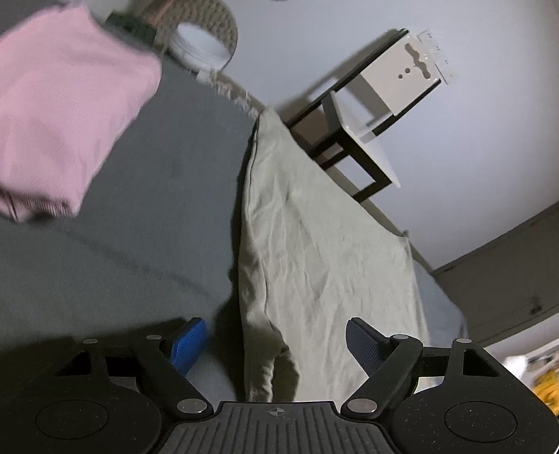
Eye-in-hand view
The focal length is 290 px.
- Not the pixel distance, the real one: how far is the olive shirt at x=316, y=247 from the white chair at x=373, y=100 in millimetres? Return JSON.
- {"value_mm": 1342}
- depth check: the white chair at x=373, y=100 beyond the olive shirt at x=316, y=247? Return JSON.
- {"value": true}
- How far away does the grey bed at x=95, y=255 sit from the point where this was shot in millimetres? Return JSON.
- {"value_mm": 128}
